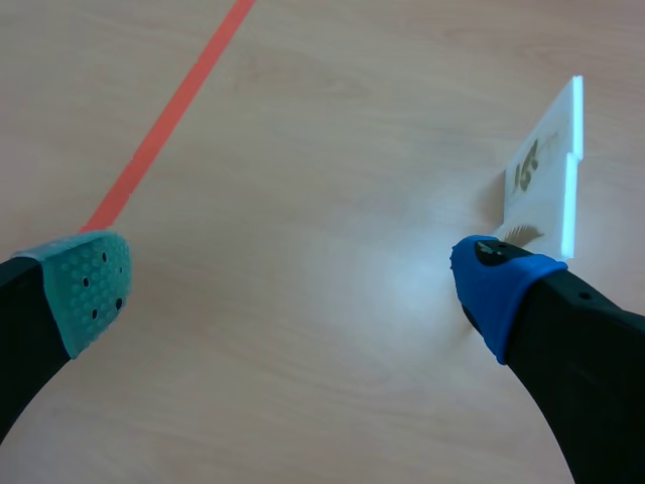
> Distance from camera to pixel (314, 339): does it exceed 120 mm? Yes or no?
yes
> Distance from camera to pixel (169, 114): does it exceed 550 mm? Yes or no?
no
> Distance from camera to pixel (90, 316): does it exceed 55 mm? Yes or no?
yes
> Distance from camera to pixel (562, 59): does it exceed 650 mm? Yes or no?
no
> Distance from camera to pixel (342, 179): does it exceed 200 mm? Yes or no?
yes
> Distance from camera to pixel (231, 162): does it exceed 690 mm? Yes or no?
no
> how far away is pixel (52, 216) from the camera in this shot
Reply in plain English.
By my estimate, pixel (52, 216) is 323 mm from the camera.
